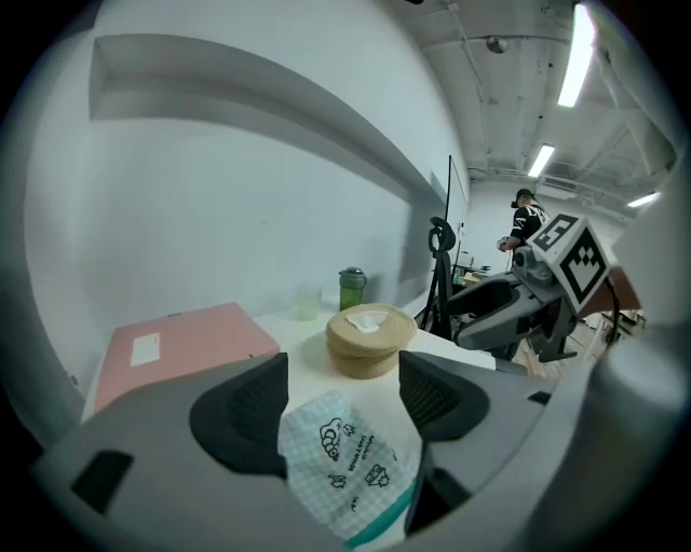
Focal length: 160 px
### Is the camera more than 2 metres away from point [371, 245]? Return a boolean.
false

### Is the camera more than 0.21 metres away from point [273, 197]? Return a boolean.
true

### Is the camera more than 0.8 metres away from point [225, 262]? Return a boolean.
false

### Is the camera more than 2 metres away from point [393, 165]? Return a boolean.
false

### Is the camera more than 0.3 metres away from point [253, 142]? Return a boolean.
true

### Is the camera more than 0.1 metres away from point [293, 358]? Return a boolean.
true

